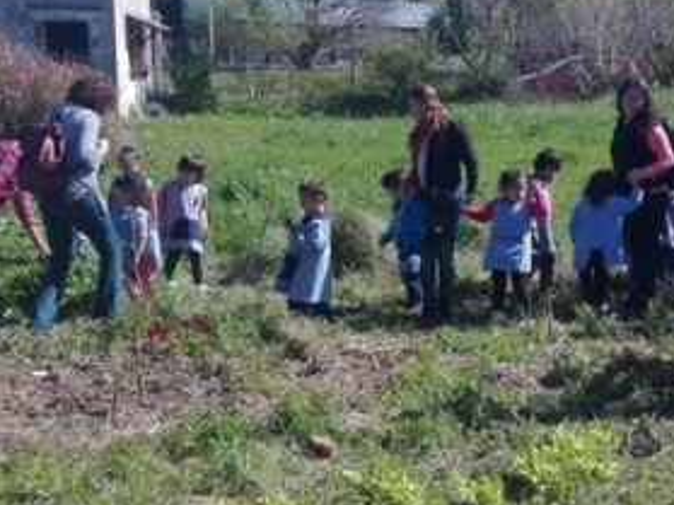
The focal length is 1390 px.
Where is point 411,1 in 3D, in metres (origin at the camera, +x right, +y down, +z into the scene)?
(3.16, -10.57, 58.34)

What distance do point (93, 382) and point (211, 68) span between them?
2583cm

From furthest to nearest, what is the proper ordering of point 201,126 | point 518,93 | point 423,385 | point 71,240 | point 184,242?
point 518,93 → point 201,126 → point 184,242 → point 71,240 → point 423,385

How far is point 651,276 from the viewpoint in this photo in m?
8.04

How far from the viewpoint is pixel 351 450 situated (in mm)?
5882

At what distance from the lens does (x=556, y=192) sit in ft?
44.6

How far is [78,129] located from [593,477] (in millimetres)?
3892

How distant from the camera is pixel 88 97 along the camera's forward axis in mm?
8063

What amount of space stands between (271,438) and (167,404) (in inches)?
30.8

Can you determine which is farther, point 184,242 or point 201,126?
point 201,126

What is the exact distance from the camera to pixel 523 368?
7.07m

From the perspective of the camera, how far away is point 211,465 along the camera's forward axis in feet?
18.7

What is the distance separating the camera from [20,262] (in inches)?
430

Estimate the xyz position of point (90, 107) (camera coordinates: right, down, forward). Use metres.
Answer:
(-1.41, -0.83, 8.07)

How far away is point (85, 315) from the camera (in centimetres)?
831

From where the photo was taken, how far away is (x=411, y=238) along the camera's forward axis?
8.50m

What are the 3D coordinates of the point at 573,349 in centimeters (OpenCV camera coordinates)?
(127, 52, 740)

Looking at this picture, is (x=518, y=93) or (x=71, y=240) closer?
(x=71, y=240)

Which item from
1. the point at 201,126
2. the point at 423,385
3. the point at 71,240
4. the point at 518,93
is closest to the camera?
the point at 423,385

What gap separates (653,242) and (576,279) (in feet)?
3.73

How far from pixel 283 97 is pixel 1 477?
2857 cm

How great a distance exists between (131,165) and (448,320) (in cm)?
247

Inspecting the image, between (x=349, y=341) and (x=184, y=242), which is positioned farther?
(x=184, y=242)
